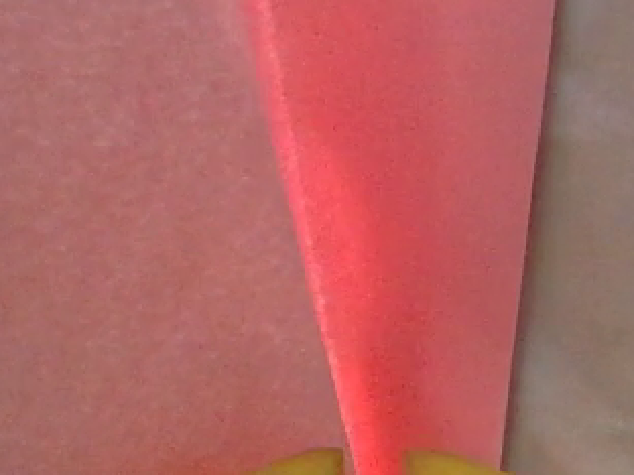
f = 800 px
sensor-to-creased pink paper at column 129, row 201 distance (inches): 3.7
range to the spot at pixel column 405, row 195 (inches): 4.8
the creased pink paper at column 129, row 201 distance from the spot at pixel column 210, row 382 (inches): 0.9
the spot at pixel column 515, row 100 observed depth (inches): 4.3
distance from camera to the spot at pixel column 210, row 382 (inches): 3.8
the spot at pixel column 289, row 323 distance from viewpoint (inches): 4.0
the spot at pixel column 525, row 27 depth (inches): 4.2
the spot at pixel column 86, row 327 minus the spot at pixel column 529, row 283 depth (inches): -0.8
